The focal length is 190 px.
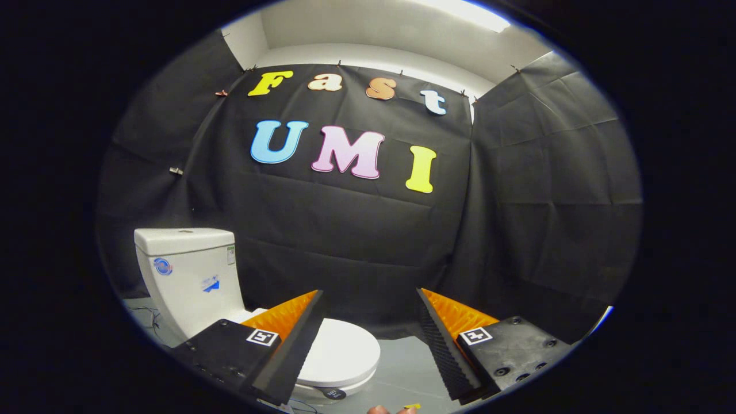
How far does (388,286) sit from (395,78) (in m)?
1.70

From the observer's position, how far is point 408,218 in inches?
41.14

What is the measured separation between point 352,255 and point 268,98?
1.33 m

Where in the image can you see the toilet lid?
(345, 353)

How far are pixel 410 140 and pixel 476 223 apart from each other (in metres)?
0.71

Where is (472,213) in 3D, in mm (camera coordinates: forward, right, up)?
(1029, 616, -22)

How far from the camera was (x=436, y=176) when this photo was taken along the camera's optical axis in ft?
3.52

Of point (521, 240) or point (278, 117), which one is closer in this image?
point (521, 240)

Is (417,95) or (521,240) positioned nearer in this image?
(521,240)

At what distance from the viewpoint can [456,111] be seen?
1.13 m

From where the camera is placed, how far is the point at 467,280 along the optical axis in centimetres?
92.7

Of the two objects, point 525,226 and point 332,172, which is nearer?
point 525,226

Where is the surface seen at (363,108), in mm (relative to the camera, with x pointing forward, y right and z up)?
(1014, -61, 738)

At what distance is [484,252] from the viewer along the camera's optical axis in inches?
34.71

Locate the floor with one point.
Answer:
(402,374)

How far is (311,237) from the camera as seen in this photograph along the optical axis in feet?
3.18

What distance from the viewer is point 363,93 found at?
1018mm

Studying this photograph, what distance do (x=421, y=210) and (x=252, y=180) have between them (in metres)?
1.01

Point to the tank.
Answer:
(190, 276)

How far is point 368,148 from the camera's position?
3.318 ft

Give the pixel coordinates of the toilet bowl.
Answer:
(322, 394)
